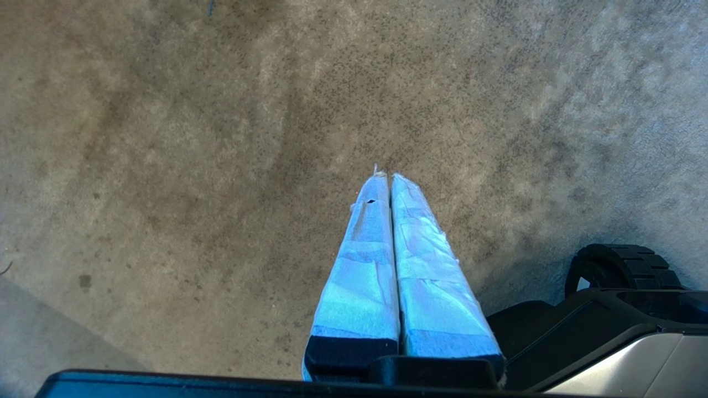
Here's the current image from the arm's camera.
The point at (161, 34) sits 46 centimeters from the camera.
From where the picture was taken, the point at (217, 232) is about 52 centimeters away.
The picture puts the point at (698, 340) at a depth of 27 centimeters.
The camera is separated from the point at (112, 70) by 47 centimeters.
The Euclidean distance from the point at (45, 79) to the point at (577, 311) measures 69 centimeters.
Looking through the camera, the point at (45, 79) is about 47 centimeters away.
